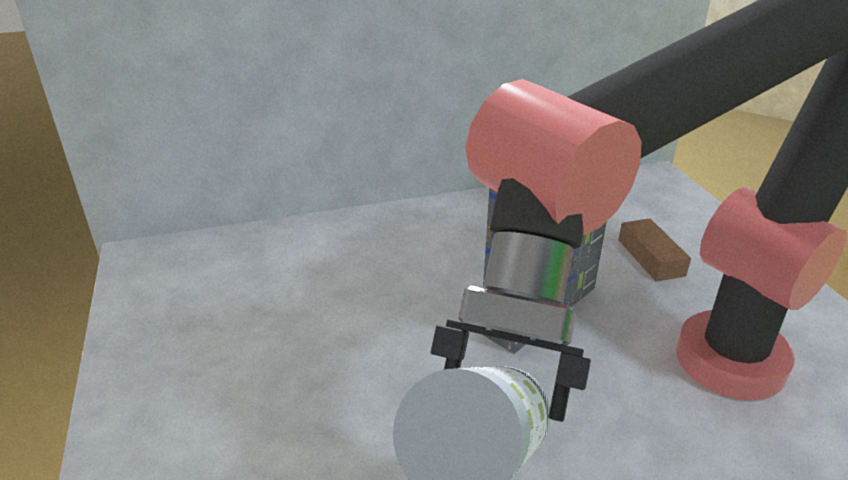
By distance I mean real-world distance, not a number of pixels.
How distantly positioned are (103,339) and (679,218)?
0.871 meters

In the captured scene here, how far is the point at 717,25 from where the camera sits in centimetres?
56.7

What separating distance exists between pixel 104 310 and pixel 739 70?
0.803m

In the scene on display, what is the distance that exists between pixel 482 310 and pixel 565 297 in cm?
38.6

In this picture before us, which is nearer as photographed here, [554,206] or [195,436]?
[554,206]

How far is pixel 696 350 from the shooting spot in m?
0.788

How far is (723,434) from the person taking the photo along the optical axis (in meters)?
0.730

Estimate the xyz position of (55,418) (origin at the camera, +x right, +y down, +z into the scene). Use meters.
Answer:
(-0.913, 0.442, 1.669)

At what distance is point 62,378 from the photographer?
1781 millimetres

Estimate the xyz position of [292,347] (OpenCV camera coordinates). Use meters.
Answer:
(-0.164, 0.134, 0.841)

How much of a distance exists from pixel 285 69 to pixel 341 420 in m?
0.508

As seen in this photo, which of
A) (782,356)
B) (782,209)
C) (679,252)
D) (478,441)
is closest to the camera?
(478,441)

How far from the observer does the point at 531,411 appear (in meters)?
0.437

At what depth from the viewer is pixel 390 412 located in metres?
0.754

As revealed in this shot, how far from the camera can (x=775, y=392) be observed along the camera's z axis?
76.8 cm

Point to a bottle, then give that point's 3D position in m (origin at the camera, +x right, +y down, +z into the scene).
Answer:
(470, 424), at (0.027, 0.106, 0.386)

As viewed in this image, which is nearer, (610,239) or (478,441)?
(478,441)

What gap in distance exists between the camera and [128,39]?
887mm
